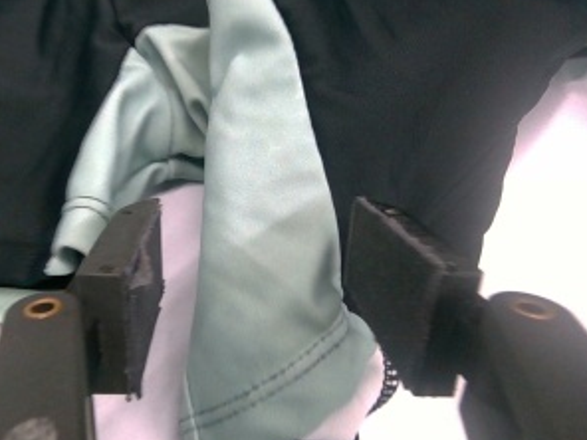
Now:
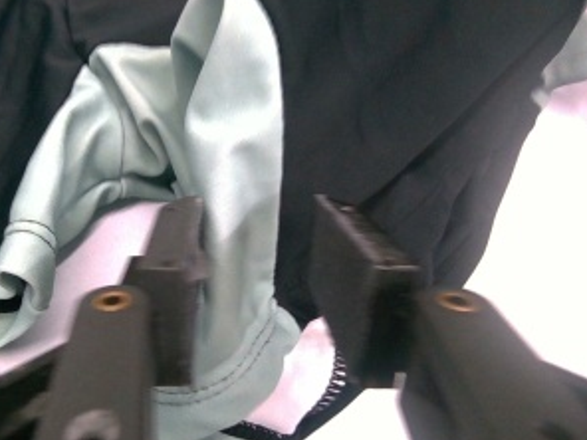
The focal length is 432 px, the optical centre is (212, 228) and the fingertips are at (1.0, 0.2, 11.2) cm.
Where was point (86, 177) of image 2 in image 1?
[136, 157]
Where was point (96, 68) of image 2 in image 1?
[143, 50]
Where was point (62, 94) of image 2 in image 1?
[110, 76]
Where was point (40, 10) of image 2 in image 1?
out of view
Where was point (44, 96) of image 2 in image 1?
[93, 78]
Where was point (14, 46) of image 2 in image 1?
[62, 30]
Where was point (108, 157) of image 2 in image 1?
[157, 138]
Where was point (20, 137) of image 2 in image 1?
[72, 118]
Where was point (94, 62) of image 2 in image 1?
[141, 44]
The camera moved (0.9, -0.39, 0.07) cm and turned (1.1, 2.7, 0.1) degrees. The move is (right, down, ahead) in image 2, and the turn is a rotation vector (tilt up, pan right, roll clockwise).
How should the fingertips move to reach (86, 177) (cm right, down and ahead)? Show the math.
Same point in image 1: (136, 157)
Lens distortion: small
Without the rotation = (136, 157) rotated by (-1.1, -2.7, -0.1) degrees = (115, 165)
Parallax in x = 115 - 86 = 29 px
Pixels from centre = 115 - 212 = -97 px
Depth = (focal length * move right - pixels from centre * move ahead) / parallax = (432 * 0.9 - (-97) * 0.07) / 29 = (388.8 - (-6.79)) / 29 = 395.59 / 29 = 13.6 cm
Right of the camera = (x - centre x) * depth / focal length = (86 - 212) * 13.6 / 432 = -4.0 cm
Down from the camera = (y - centre y) * depth / focal length = (177 - 228) * 13.6 / 432 = -1.6 cm
From the fingertips = (right, down, depth) - fingertips = (-4.0, -1.6, 13.6) - (1.0, 0.2, 11.2) = (-5.0, -1.8, 2.4) cm
Would closing now pinch that exact spot? no
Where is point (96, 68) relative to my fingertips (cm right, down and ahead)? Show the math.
Same point in image 1: (143, 50)
Lens distortion: small
Without the rotation = (143, 50) rotated by (-1.1, -2.7, -0.1) degrees = (122, 58)
Parallax in x = 122 - 96 = 26 px
Pixels from centre = 122 - 212 = -90 px
Depth = (focal length * move right - pixels from centre * move ahead) / parallax = (432 * 0.9 - (-90) * 0.07) / 26 = (388.8 - (-6.3)) / 26 = 395.1 / 26 = 15.2 cm
Right of the camera = (x - centre x) * depth / focal length = (96 - 212) * 15.2 / 432 = -4.1 cm
Down from the camera = (y - centre y) * depth / focal length = (68 - 228) * 15.2 / 432 = -5.6 cm
From the fingertips = (right, down, depth) - fingertips = (-4.1, -5.6, 15.2) - (1.0, 0.2, 11.2) = (-5.1, -5.8, 4.0) cm
Would closing now pinch that exact spot? no
